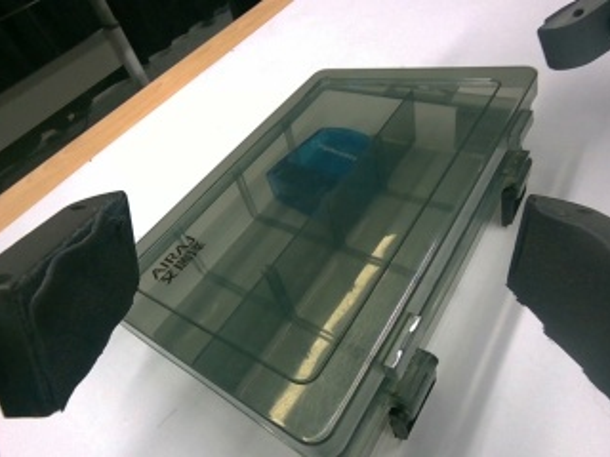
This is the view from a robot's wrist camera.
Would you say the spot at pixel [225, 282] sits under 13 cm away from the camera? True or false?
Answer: false
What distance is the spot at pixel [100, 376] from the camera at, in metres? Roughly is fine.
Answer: around 0.21 m
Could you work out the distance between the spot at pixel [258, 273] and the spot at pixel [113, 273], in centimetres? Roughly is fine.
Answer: around 15 cm
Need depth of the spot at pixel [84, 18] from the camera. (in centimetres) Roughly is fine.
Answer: around 167 cm
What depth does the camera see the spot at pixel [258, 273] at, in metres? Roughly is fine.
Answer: around 0.23 m
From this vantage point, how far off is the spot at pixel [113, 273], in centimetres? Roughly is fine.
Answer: around 8 cm
